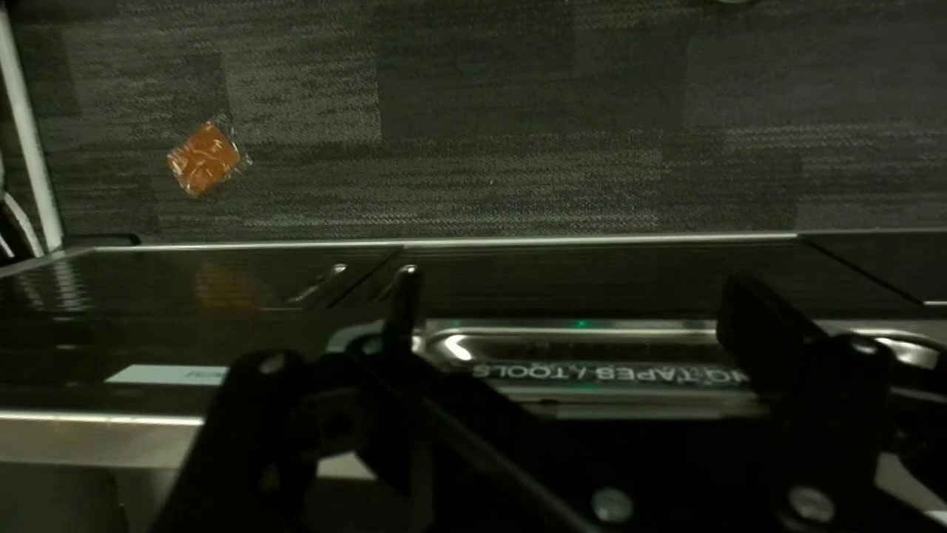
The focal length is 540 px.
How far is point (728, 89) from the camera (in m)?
0.995
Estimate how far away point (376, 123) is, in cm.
108.3
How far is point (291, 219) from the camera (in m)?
1.167
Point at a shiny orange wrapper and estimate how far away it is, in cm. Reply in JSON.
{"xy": [204, 160], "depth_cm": 115.2}
